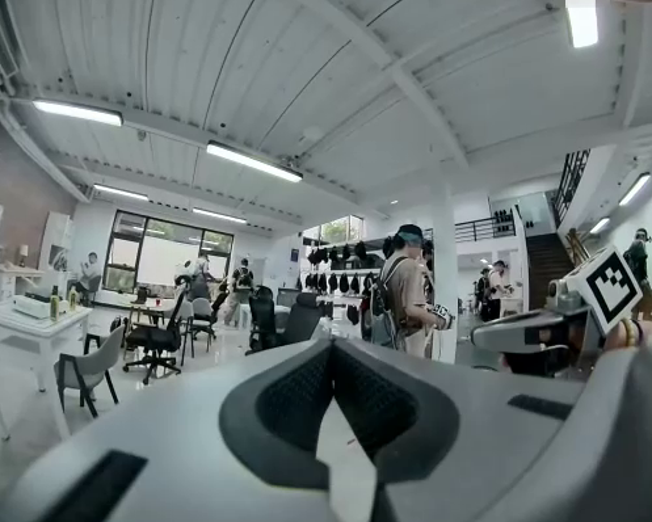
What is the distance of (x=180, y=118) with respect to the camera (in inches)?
65.13

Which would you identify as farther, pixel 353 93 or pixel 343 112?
pixel 343 112

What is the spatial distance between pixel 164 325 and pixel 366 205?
11.858 ft

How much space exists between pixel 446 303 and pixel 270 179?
3.172m

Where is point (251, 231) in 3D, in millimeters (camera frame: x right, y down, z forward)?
(-1834, -708, 4634)

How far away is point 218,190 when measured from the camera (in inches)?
140.59

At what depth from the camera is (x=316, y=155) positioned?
2385mm

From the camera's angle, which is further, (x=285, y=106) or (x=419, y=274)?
(x=285, y=106)

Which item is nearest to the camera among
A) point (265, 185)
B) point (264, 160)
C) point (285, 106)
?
point (285, 106)

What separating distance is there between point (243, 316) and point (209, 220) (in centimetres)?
257.6

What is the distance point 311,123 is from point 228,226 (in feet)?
11.780

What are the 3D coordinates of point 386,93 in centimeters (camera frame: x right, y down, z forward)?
(55.2, -151.5, 139.7)

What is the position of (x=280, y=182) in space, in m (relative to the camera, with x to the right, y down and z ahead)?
(-0.805, -1.354, 3.231)

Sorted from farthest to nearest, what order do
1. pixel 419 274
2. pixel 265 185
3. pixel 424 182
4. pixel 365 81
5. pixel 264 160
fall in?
1. pixel 265 185
2. pixel 424 182
3. pixel 264 160
4. pixel 365 81
5. pixel 419 274

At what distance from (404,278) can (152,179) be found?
4.508 m

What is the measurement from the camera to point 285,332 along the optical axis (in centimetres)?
223.1

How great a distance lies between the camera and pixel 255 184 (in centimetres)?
329.4

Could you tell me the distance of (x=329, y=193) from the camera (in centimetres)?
307.1

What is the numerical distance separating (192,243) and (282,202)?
260.1cm

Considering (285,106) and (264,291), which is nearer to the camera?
(285,106)

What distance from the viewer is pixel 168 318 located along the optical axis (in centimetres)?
239.9

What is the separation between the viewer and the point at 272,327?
220.1 centimetres

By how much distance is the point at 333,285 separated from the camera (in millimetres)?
2905
